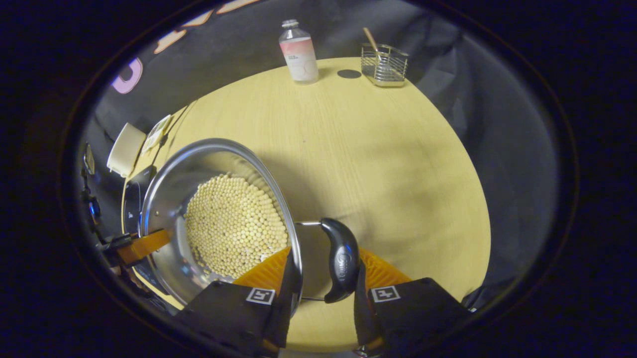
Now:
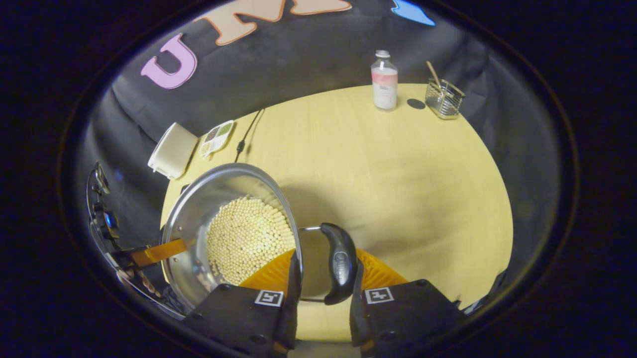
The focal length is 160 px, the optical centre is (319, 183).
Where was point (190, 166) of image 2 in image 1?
[137, 163]
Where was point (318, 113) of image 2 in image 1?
[235, 97]
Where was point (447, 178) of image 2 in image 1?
[370, 158]
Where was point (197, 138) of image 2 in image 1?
[145, 135]
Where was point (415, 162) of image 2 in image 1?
[319, 139]
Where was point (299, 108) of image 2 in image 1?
[222, 94]
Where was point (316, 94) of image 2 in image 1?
[243, 79]
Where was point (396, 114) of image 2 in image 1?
[316, 86]
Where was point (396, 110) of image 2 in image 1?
[319, 82]
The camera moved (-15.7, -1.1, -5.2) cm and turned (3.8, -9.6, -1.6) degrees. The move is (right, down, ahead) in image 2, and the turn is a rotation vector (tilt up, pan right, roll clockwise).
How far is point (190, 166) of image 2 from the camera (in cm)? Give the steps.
Same point in image 1: (137, 163)
Lens distortion: too large to triangulate
Depth by eye: about 47.4 cm
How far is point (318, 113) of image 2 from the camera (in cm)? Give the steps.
Same point in image 1: (235, 97)
Lens distortion: too large to triangulate
Depth by eye: about 42.8 cm
